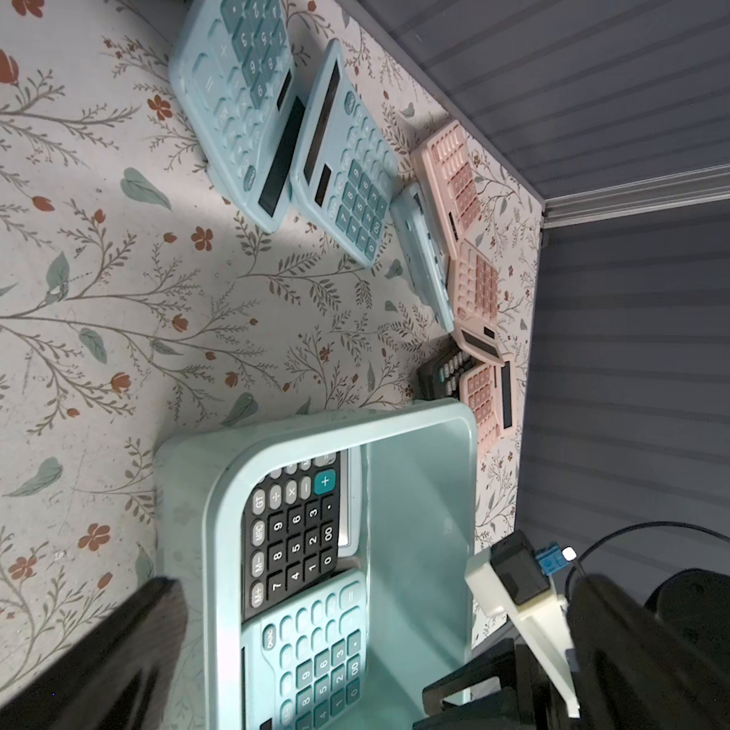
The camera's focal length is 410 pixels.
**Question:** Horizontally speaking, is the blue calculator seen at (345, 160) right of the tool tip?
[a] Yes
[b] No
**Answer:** [b] No

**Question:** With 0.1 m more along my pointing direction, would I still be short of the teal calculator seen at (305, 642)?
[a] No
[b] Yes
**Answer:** [b] Yes

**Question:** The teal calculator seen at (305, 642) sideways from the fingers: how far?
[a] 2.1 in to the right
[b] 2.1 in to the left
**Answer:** [b] 2.1 in to the left

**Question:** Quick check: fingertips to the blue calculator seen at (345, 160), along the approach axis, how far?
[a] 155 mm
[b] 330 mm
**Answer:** [b] 330 mm

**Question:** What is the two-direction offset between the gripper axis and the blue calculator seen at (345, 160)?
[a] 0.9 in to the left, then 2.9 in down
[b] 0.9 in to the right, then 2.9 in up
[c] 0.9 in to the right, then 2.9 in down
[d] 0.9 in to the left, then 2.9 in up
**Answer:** [d] 0.9 in to the left, then 2.9 in up

